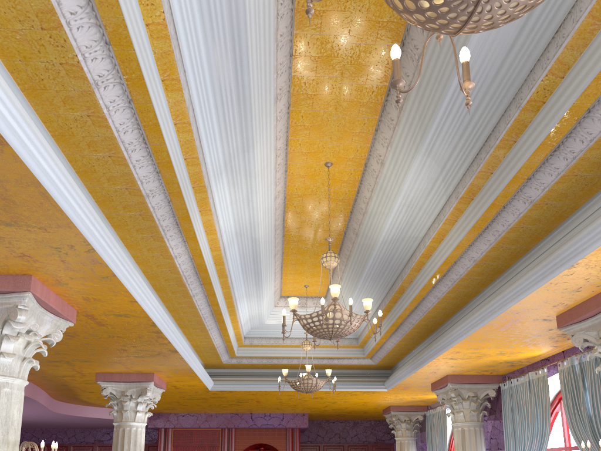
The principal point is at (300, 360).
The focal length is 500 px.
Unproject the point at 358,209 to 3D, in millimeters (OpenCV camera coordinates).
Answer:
(763, -1970, 6571)

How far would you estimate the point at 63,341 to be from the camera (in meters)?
6.88

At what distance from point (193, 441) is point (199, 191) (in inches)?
480

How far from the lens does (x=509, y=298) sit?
213 inches

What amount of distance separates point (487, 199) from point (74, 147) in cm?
351

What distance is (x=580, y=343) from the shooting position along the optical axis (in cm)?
558

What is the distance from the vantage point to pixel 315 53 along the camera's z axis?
4233 mm

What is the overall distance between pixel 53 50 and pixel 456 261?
14.7ft

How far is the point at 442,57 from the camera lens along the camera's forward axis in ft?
12.5

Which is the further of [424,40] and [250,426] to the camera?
[250,426]

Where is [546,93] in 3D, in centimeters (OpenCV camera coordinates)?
(172, -188, 352)

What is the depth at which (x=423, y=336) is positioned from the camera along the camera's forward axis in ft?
29.1

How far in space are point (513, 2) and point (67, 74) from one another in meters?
2.55

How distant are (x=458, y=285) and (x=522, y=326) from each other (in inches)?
36.4

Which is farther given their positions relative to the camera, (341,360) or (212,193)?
(341,360)

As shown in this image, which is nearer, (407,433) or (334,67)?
(334,67)

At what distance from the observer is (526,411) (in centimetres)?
845

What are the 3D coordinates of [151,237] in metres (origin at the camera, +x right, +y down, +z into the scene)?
(-1.49, -1.23, 5.04)

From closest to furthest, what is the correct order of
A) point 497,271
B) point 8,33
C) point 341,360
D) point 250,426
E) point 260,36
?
point 8,33 < point 260,36 < point 497,271 < point 341,360 < point 250,426

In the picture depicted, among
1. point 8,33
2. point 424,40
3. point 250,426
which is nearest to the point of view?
point 8,33

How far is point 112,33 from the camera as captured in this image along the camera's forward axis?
2794 mm

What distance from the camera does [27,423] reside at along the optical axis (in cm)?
1557

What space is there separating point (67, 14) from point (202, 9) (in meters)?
0.99
